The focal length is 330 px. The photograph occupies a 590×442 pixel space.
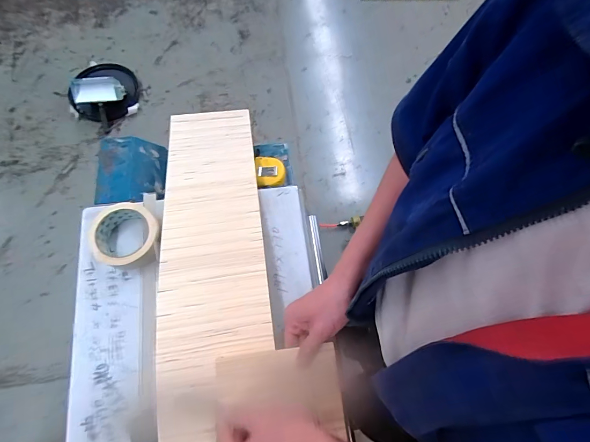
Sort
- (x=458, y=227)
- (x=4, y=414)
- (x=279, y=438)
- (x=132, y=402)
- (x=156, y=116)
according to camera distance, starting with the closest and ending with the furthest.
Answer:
1. (x=458, y=227)
2. (x=279, y=438)
3. (x=132, y=402)
4. (x=4, y=414)
5. (x=156, y=116)

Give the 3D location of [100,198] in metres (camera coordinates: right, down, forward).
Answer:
(-0.332, -0.038, 0.566)

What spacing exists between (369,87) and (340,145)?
412 mm

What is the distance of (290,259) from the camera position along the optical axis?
546 mm

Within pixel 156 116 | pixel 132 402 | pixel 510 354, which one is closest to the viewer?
pixel 510 354

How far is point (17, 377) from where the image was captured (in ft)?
4.120

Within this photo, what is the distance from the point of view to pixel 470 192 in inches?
8.13

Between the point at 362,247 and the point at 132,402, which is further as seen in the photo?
the point at 132,402

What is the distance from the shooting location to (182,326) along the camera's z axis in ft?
1.479

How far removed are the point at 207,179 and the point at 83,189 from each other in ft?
3.961

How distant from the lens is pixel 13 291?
1360 millimetres

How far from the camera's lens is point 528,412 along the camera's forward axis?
183mm

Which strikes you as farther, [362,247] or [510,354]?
[362,247]

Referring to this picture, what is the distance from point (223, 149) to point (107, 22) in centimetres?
187.1

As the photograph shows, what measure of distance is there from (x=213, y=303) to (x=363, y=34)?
6.437ft

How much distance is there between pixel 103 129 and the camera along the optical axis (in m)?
1.633

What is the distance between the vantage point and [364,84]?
5.893 feet

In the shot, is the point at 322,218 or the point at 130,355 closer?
the point at 130,355

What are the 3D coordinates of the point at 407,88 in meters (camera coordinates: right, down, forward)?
(0.603, -0.712, 1.780)

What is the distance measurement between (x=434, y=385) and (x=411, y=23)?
2236mm

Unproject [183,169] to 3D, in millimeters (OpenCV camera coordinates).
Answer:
(-200, -91, 592)

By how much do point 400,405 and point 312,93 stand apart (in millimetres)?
1698

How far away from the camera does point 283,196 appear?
0.585 m
